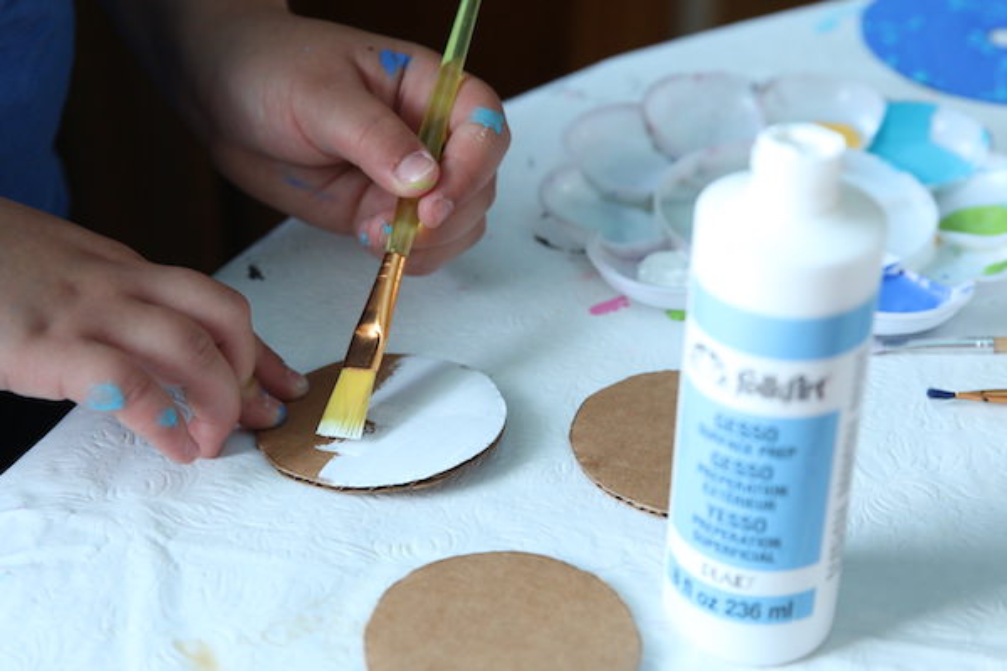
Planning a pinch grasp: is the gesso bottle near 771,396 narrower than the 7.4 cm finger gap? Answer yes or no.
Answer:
Yes.
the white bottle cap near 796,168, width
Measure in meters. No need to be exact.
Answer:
0.03 m.
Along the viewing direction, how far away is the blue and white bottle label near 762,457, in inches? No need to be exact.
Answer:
20 in.
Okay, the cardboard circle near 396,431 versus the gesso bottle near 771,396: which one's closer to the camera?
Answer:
The gesso bottle.
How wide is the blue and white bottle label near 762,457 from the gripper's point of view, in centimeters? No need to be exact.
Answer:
5 cm.
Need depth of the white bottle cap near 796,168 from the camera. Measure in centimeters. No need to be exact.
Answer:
48 cm.
